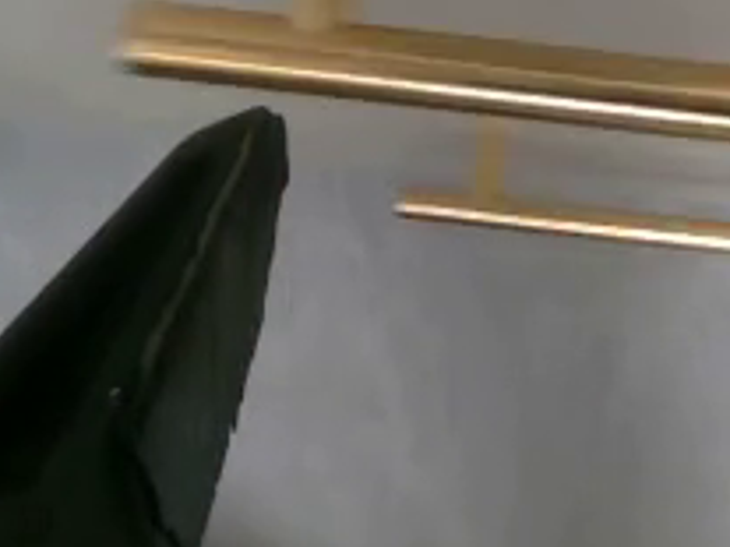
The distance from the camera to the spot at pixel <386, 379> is 58.9 cm.
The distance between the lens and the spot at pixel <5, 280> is 63.6 cm.
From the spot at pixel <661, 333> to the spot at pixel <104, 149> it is 30.0 cm.
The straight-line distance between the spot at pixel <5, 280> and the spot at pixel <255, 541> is 18.3 cm.
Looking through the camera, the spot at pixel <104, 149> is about 63.3 cm away.
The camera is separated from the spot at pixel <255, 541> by 60.4 cm.
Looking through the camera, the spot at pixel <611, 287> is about 56.5 cm away.
